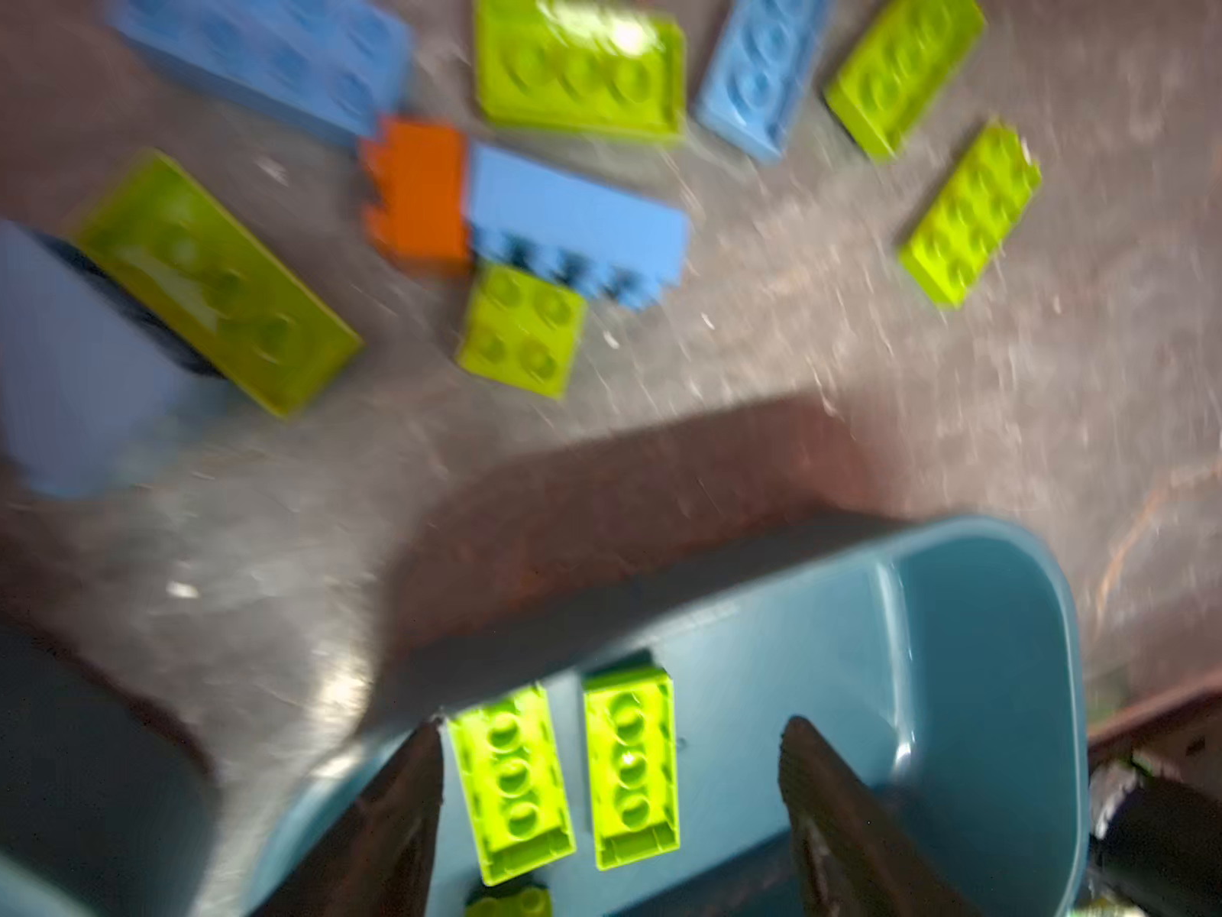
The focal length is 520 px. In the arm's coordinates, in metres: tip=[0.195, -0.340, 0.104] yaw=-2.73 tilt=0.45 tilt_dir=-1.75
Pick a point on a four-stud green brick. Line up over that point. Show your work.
Four-stud green brick: at (523, 329)
Where the gripper would land: (573, 669)
Offset right in the image ~ -0.006 m
Offset up in the image ~ 0.080 m
Image right, in the arm's axes = (cos(yaw), sin(yaw)) = (cos(-2.73), sin(-2.73)) = (-0.916, -0.400)
Image up, in the arm's axes = (-sin(yaw), cos(yaw)) = (0.400, -0.916)
Move = offset right * image right + offset up * image up = -0.006 * (-0.916, -0.400) + 0.080 * (0.400, -0.916) = (0.037, -0.071) m
New position = tip + move = (0.195, -0.340) + (0.037, -0.071) = (0.232, -0.411) m
Length of the move = sqrt(0.037**2 + (-0.071)**2) = 0.080 m
Already lined up (within 0.02 m)? 0.080 >= 0.02, so no
